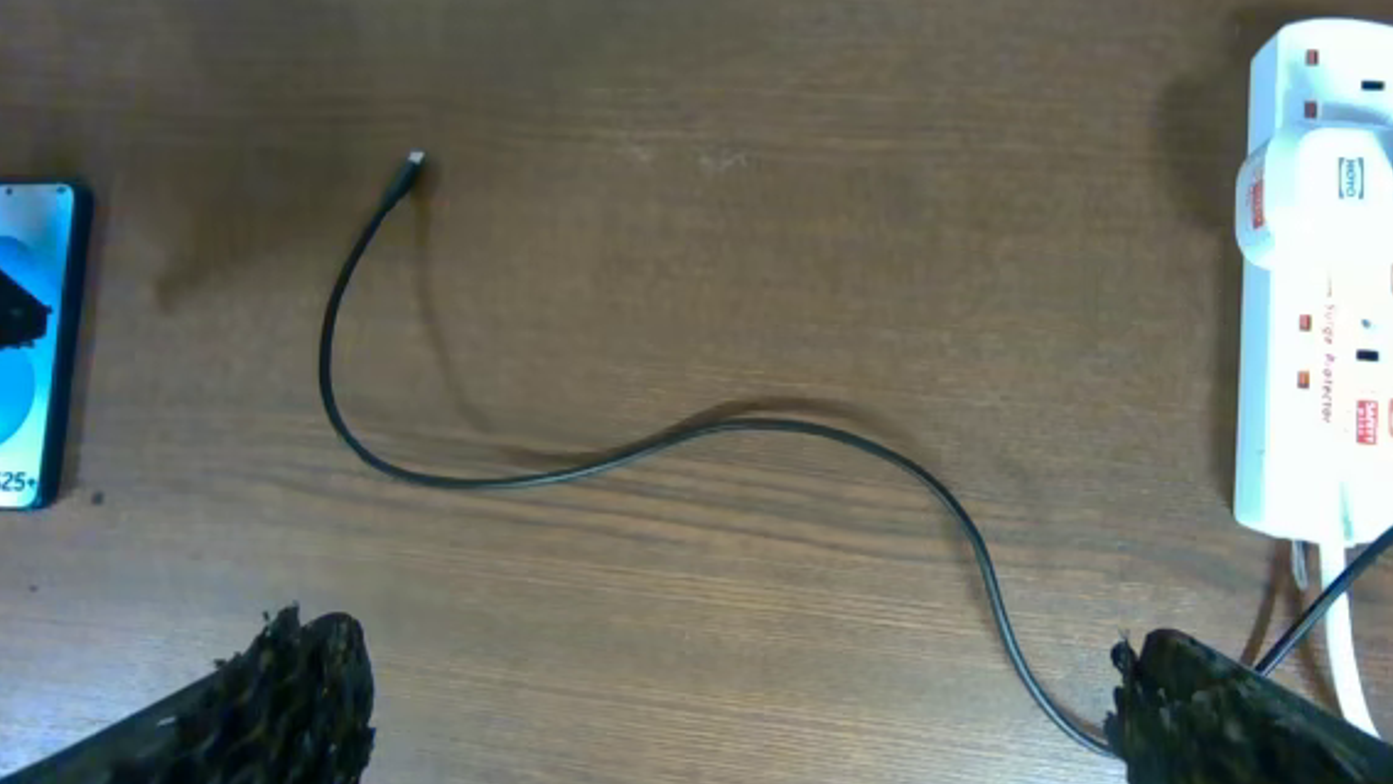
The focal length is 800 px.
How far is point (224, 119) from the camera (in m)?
0.394
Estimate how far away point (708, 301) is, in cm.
35.6
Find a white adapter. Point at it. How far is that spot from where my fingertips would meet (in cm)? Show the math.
Where the fingertips would meet: at (755, 664), depth ≈ 9.5 cm
White adapter: at (1345, 227), depth ≈ 27.9 cm
Ahead = object depth − fingertip depth = 27.9 − 9.5 = 18.4 cm
Right of the fingertips ≈ 20.8 cm
Down from the fingertips ≈ -8.6 cm
Straight-line distance = √(ahead² + right² + down²) = √(18.4² + 20.8² + (-8.6)²) = 29.1 cm
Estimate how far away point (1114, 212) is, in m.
0.344
